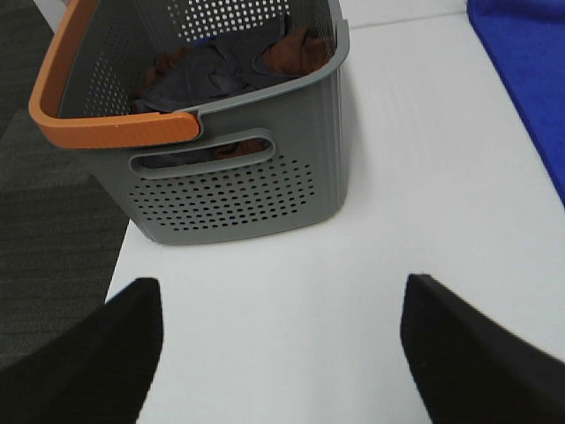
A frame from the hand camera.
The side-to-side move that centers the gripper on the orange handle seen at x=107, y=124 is 0.123 m left.
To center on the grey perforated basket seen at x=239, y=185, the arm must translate left.
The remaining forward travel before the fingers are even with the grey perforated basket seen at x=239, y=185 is 0.271 m.
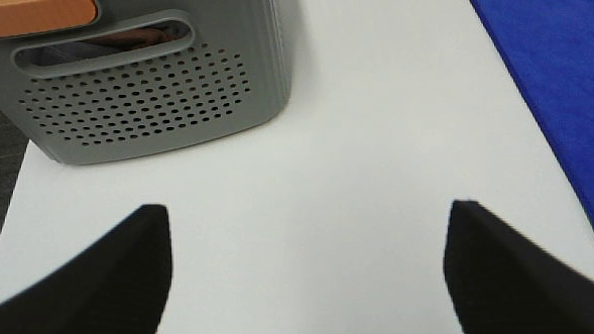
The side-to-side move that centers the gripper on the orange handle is 0.159 m left.
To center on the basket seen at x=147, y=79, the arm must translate left.
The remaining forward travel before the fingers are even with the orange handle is 0.202 m.
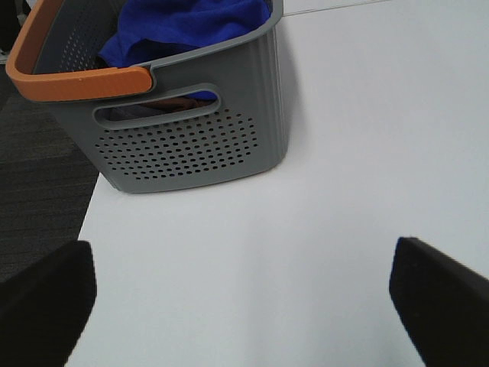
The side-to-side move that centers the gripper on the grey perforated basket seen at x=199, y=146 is 0.042 m left.
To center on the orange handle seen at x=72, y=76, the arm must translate left.
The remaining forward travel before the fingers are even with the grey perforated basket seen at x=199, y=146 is 0.285 m.
